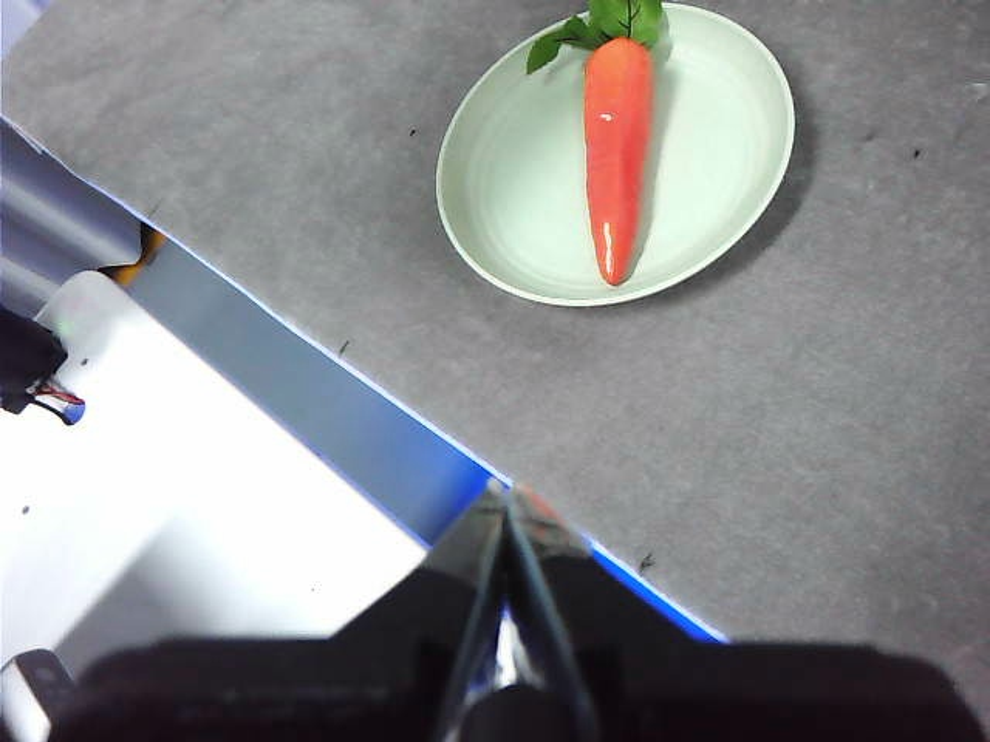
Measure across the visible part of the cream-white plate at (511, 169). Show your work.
Actual span ≈ 19.9 cm
Edges: (438, 197), (794, 119)
Apparent span = √((794 − 438)² + (197 − 119)²) = 364 px
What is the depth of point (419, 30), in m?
0.503
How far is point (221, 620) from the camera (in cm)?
38.6
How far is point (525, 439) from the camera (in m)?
0.366
